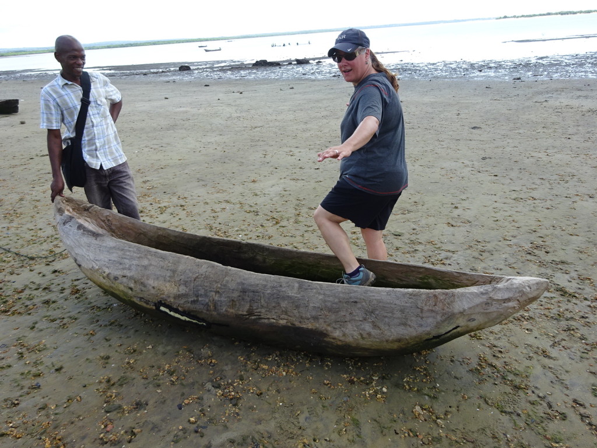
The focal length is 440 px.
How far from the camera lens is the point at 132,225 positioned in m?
3.75

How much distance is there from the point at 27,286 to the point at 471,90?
1268 cm

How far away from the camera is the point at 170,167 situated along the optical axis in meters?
7.27

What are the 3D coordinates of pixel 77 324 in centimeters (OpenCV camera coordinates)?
(-164, 74, 328)

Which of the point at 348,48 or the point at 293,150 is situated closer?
the point at 348,48

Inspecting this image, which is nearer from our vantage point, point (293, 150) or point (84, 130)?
point (84, 130)

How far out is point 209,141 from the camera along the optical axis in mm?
8898

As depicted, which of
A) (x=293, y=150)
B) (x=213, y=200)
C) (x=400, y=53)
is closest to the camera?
(x=213, y=200)

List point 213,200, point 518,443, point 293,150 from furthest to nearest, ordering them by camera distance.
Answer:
point 293,150, point 213,200, point 518,443

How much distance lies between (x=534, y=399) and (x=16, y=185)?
6.99 meters

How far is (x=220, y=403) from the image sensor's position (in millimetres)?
2479

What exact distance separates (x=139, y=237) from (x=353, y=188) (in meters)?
2.01

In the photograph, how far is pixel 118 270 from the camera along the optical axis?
3049 millimetres

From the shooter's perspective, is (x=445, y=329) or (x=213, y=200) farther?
(x=213, y=200)

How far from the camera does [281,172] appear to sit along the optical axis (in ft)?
22.1

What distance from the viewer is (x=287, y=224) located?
4.91 m

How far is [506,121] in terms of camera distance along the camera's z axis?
9.08m

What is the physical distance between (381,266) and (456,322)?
32.7 inches

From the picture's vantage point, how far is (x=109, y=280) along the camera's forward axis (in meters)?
3.11

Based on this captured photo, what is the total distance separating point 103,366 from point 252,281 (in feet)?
3.65

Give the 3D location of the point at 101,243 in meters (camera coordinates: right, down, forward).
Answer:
(-1.42, 0.14, 3.20)

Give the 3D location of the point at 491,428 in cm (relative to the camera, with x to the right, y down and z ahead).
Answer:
(99, 105, 226)

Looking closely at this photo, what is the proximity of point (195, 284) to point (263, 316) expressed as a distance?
502 millimetres
